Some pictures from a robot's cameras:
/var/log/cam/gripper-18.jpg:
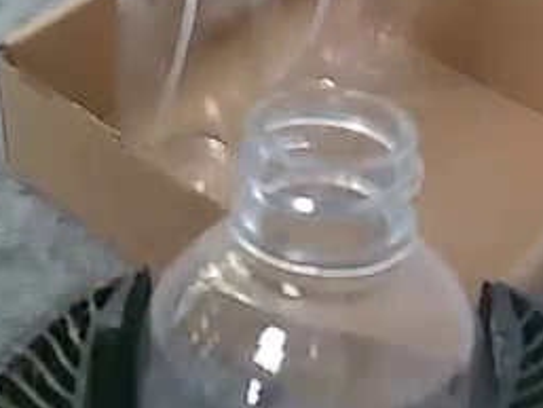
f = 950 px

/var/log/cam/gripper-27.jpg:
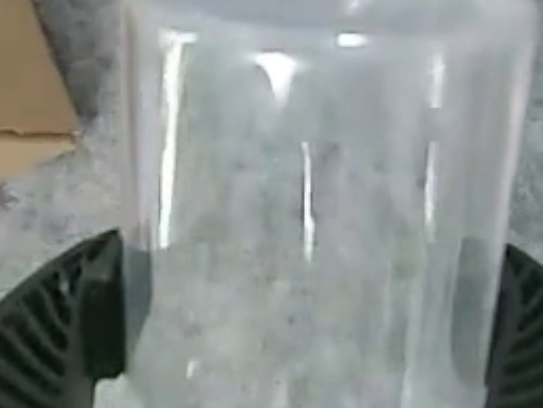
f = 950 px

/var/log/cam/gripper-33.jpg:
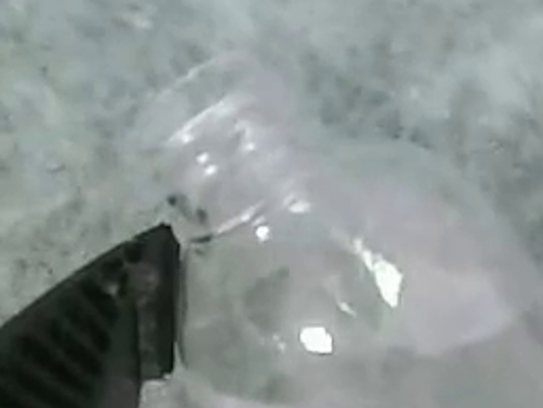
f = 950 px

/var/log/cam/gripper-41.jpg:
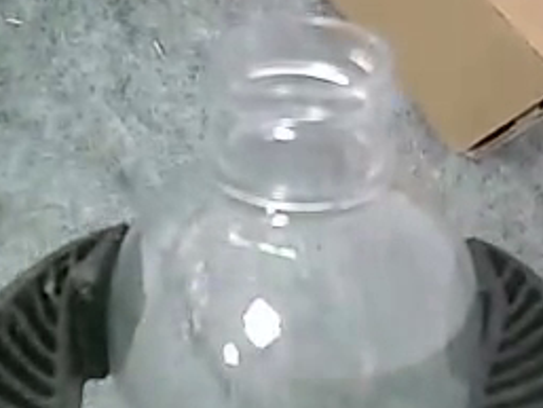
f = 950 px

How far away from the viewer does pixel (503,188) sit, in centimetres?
About 22.8 cm.
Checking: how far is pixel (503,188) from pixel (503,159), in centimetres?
Just about 0.7 cm.
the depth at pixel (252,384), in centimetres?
That's 12.4 cm.
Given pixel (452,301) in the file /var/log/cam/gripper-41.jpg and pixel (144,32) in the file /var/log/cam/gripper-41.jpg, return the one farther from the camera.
Looks like pixel (144,32) in the file /var/log/cam/gripper-41.jpg.
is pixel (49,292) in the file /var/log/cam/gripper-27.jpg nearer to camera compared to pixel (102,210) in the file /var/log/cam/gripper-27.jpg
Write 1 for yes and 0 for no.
1
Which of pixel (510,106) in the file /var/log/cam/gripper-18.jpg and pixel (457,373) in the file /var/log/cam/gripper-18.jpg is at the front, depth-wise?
Pixel (457,373) in the file /var/log/cam/gripper-18.jpg is the nearer one.
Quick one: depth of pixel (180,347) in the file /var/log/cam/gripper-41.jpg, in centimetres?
Maybe 12.5 cm.
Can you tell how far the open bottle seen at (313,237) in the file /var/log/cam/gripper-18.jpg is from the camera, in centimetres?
Close to 11.6 cm.
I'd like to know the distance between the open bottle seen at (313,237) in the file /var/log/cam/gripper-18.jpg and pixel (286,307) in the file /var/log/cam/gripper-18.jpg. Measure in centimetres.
Approximately 0.9 cm.
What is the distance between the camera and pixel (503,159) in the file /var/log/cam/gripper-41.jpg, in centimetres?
Roughly 22.9 cm from the viewpoint.
